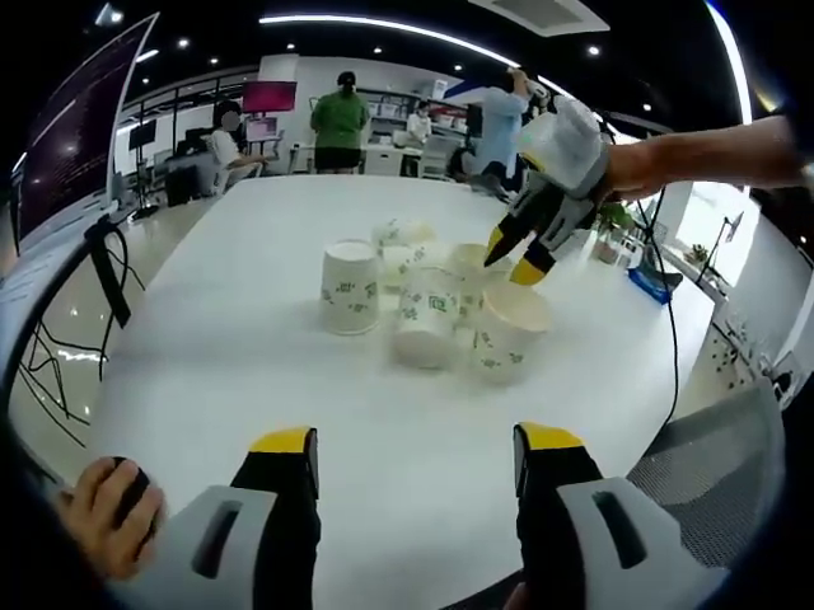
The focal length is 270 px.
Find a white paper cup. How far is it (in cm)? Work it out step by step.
Location: (427, 304)
Opposite edges: (422, 368), (429, 269)
Apparent size = √((429 − 422)² + (368 − 269)²) = 99 px
True size ≈ 10.1 cm
Depth = focal length × true size ÷ apparent size = 270 × 10.1 ÷ 99 = 27.5 cm
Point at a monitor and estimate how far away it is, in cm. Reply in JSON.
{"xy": [272, 98], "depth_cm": 175.1}
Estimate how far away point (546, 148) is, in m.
0.173
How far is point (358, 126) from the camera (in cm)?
190.4
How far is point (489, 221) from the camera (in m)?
0.736
